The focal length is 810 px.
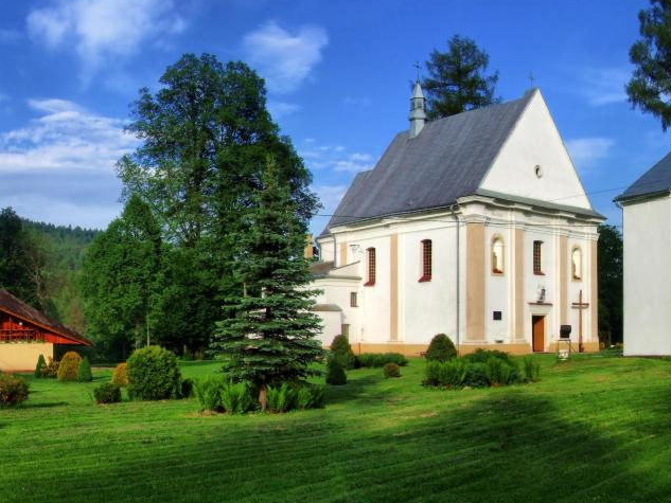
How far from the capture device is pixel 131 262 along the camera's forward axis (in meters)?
49.4

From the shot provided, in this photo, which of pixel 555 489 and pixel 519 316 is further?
pixel 519 316

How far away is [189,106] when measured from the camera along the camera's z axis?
2050 inches

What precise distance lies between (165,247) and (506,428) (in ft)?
131

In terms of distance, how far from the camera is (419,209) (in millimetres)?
42783

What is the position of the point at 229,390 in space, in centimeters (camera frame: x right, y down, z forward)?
(-223, 292, 1713)

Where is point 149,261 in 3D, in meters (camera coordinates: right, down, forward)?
(-11.27, 0.58, 49.25)

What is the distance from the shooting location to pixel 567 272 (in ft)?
147

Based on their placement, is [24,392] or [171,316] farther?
[171,316]

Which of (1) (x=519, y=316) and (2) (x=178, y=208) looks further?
(2) (x=178, y=208)

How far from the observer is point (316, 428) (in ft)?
47.7

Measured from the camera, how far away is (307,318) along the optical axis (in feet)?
58.7

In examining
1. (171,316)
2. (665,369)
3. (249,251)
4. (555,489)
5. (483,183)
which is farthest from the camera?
(171,316)

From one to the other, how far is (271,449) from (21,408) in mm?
10056

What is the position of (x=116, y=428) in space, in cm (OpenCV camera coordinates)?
(-415, 335, 1535)

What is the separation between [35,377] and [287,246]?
67.8 ft

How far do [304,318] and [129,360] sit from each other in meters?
6.02

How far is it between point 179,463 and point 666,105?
3896 centimetres

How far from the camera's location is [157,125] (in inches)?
2039

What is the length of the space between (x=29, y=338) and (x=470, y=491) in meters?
36.7

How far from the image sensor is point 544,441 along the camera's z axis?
40.0 ft

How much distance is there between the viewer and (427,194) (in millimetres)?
43315

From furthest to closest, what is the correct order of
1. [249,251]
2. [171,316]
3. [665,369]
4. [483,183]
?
[171,316]
[483,183]
[665,369]
[249,251]
